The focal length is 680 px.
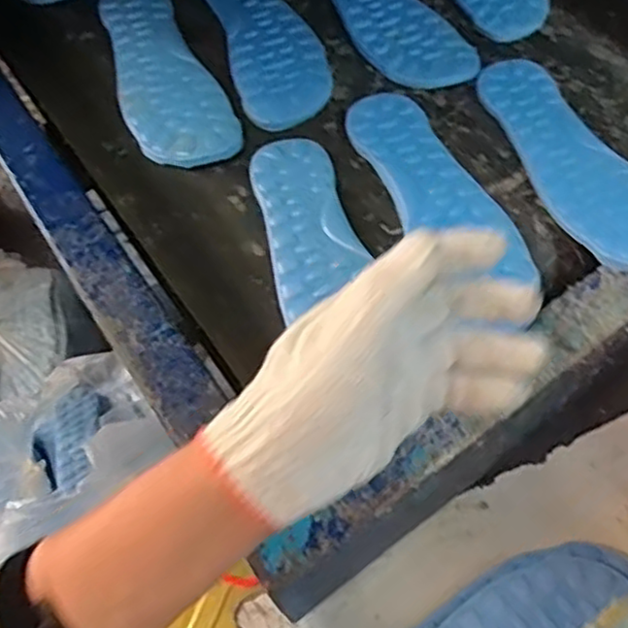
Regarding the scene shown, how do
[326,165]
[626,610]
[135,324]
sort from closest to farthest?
[626,610], [135,324], [326,165]

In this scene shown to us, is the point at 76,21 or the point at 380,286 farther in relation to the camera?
the point at 76,21

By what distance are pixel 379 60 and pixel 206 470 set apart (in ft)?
1.465

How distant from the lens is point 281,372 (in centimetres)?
26.7

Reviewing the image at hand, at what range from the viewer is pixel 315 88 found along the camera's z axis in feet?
1.921

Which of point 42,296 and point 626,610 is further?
point 42,296

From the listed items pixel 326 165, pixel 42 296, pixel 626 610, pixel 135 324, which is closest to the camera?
pixel 626 610

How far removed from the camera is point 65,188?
21.33 inches

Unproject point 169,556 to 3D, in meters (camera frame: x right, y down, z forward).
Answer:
(-0.059, 0.099, 0.287)

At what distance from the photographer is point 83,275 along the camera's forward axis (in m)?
0.497

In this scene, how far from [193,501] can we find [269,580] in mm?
122

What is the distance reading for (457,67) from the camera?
1.905 feet

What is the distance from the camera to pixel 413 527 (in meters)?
0.476

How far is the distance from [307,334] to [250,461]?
0.175ft

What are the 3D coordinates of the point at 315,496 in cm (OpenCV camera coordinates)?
(0.1, 7.6, 28.6)

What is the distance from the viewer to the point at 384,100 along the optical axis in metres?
0.563

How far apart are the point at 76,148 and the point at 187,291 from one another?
7.26 inches

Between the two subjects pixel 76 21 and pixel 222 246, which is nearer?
pixel 222 246

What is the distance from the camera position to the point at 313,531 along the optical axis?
1.261 ft

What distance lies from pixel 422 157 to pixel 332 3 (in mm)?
228

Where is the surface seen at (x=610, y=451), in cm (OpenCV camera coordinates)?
(22.2, 10.3, 49.6)

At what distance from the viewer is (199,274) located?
0.493 m

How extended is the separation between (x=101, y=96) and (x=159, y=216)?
0.147 m
